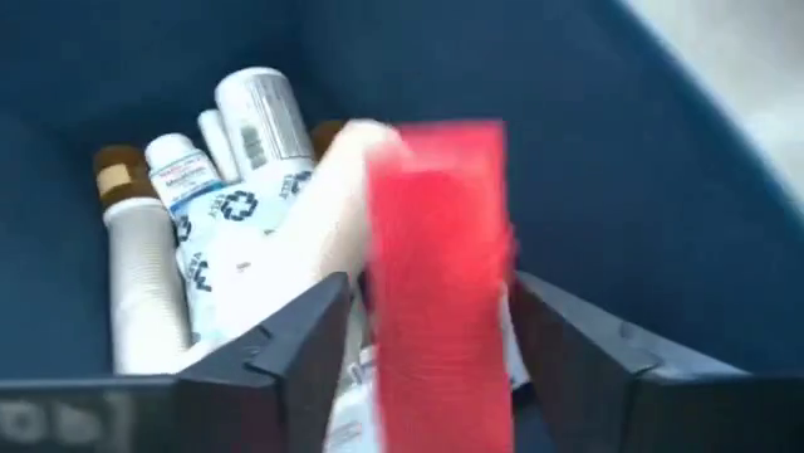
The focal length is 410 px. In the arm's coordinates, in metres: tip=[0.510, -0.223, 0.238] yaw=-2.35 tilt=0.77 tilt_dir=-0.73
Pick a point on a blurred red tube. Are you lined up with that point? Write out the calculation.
Blurred red tube: at (439, 302)
Spot straight below the gripper: (440, 296)
Gap right in the picture ~ -0.001 m
Gap up in the picture ~ -0.004 m
Picture right, in the arm's axes = (cos(yaw), sin(yaw)) = (cos(-2.35), sin(-2.35)) = (-0.703, -0.711)
Picture up, in the arm's axes = (-sin(yaw), cos(yaw)) = (0.711, -0.703)
Move = gap right * picture right + gap up * picture up = -0.001 * (-0.703, -0.711) + (-0.004) * (0.711, -0.703) = (-0.002, 0.004) m
New position = tip + move = (0.510, -0.223) + (-0.002, 0.004) = (0.508, -0.219) m
Distance to move = sqrt((-0.002)**2 + 0.004**2) = 0.004 m
Lined up (within 0.02 m)? 0.004 < 0.02, so yes
